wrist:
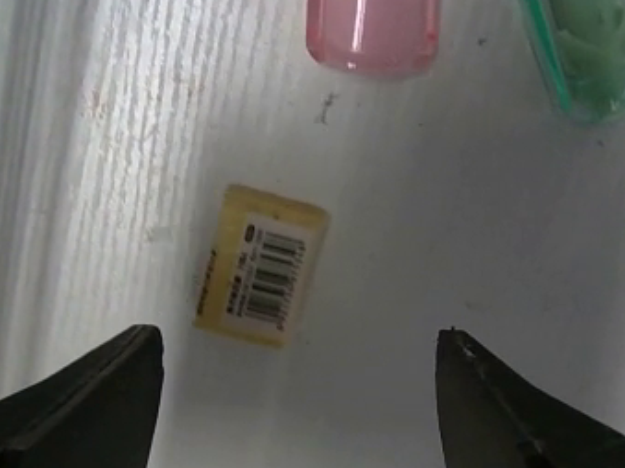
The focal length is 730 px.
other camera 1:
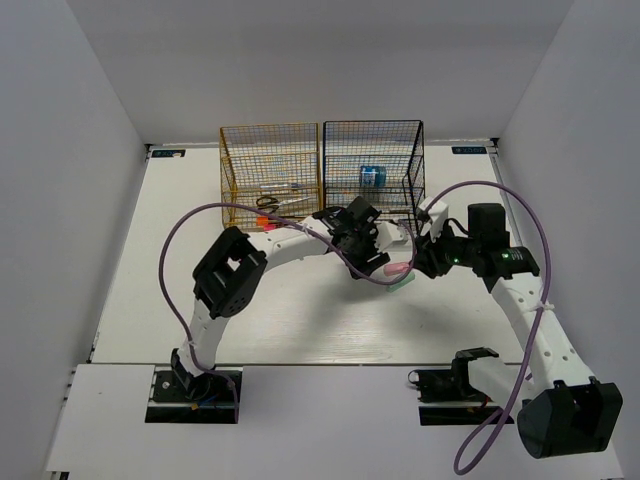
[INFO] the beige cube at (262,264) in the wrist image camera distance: 16cm
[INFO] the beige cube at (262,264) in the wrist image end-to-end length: 3cm
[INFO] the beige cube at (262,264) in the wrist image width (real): 2cm
